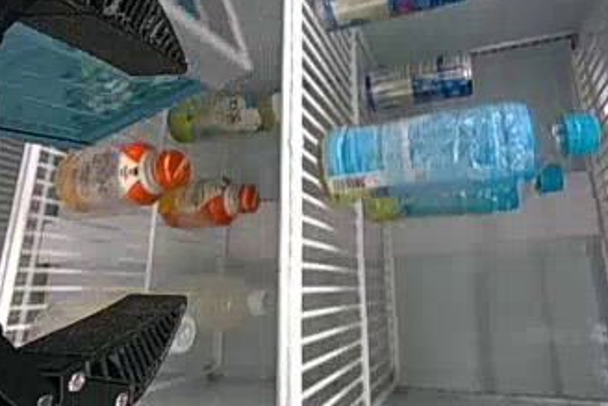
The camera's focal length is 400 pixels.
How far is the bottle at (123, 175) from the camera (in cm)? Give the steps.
True size ≈ 13.8 cm
Edge pixels: (56, 184), (190, 167)
Apparent size = √((190 - 56)² + (184 - 167)²) = 135 px
Distance = focal length × true size / apparent size = 400 × 13.8 / 135 = 40.9 cm
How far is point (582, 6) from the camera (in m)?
0.498
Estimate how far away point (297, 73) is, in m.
0.302
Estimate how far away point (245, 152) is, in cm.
69.8
